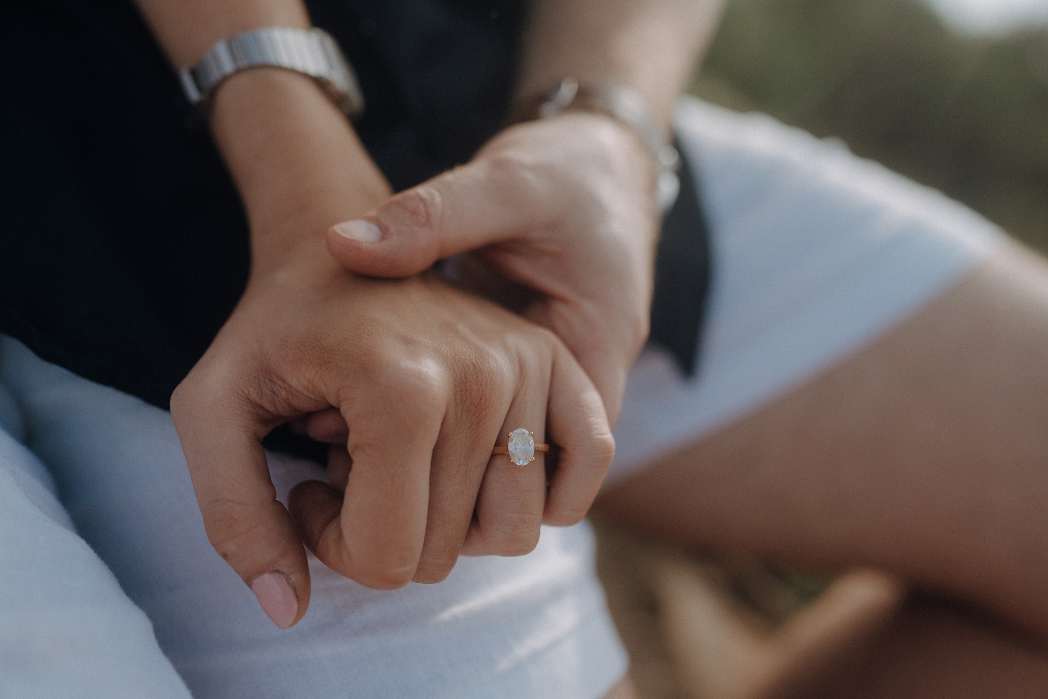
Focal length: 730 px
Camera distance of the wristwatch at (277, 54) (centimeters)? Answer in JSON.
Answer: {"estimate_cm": 25}
